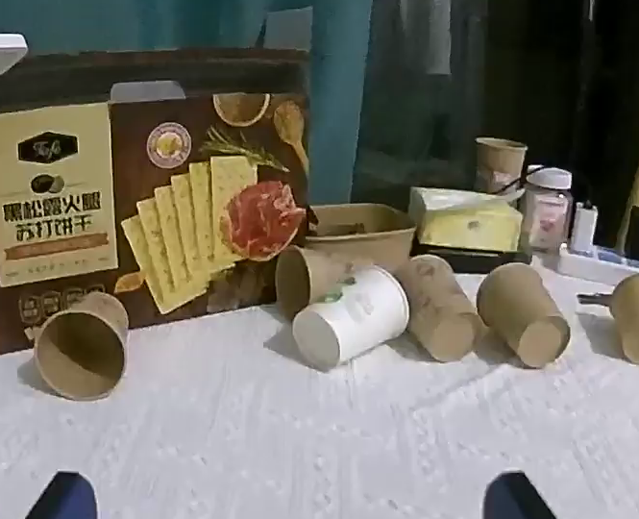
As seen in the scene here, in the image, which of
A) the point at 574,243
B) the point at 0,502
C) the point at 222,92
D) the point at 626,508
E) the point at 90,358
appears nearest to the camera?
the point at 0,502

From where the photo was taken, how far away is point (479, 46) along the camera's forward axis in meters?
1.419

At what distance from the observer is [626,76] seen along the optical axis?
1149 mm

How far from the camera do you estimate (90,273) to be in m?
0.505

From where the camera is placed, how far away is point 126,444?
382mm

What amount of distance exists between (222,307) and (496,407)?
0.287 metres

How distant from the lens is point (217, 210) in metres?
0.553

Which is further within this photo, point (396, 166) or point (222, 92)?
point (396, 166)

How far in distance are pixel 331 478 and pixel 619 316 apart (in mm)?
362

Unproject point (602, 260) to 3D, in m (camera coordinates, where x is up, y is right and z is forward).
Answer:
(0.005, 0.374, 0.720)

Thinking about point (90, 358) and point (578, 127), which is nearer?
point (90, 358)

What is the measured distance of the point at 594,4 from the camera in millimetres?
1150

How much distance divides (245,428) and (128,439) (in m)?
0.085

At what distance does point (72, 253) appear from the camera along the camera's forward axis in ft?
1.610

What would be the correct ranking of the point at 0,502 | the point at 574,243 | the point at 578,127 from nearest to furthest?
the point at 0,502, the point at 574,243, the point at 578,127

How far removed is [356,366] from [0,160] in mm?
351

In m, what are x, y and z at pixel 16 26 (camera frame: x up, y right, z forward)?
(0.236, -0.289, 0.493)

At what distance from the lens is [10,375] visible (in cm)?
44.8

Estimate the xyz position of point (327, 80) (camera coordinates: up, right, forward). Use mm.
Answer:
(209, 10, 669)

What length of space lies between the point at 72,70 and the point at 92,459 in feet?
1.013

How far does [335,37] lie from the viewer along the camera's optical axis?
0.647m

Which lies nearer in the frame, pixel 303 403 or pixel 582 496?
pixel 582 496

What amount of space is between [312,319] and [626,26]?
3.664 feet
